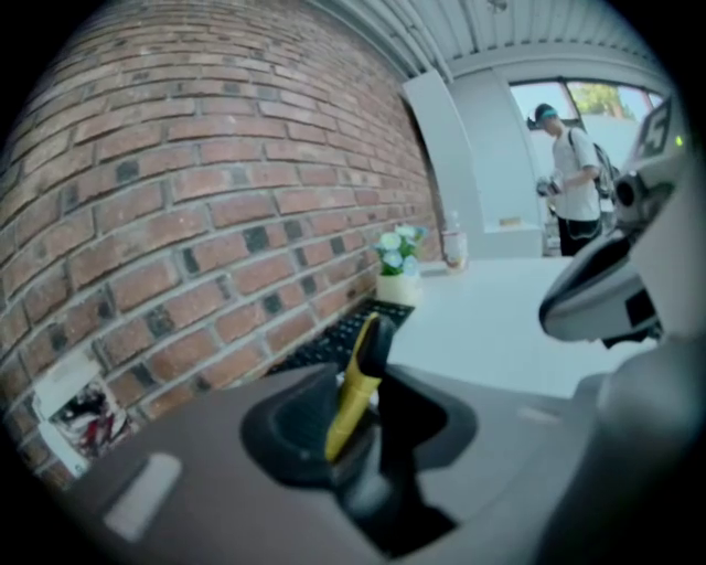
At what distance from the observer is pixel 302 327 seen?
321 millimetres

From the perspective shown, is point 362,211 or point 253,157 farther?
point 362,211

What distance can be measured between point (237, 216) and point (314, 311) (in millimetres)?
230

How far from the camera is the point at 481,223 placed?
2.734ft

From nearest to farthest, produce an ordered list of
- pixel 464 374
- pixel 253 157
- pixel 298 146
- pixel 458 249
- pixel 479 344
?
1. pixel 464 374
2. pixel 479 344
3. pixel 253 157
4. pixel 298 146
5. pixel 458 249

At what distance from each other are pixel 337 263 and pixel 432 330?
25.0 centimetres

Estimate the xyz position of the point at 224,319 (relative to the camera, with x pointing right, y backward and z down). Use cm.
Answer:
(-20.1, -21.9, 5.6)

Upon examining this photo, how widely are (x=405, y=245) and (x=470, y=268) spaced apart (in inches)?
11.12

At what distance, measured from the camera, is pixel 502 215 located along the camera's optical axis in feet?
4.86

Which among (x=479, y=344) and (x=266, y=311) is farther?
(x=266, y=311)

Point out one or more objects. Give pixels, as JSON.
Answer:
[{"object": "person", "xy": [573, 178]}, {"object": "knife", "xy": [356, 387]}]

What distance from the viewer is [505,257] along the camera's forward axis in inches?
31.68

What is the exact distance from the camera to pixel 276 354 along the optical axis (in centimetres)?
27.9

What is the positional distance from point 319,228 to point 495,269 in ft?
1.58

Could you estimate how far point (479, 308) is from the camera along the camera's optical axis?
26.8 centimetres

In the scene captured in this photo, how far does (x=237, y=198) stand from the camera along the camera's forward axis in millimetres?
226

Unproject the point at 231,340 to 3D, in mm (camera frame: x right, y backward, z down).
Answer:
(-196, -224, 91)

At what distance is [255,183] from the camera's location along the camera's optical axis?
0.24 metres
